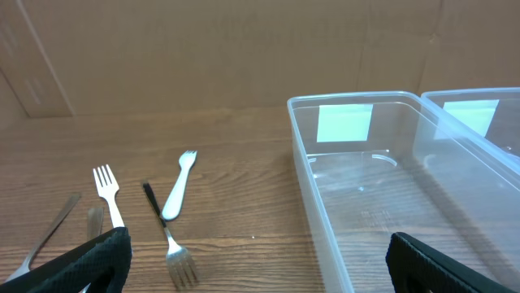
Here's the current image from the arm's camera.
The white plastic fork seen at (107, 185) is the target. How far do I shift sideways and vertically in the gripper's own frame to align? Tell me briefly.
It's 22.7 cm left and 15.0 cm down.

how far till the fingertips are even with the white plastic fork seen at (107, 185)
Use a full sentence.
The along-axis distance from the fingertips to the white plastic fork seen at (107, 185) works out to 25.2 cm.

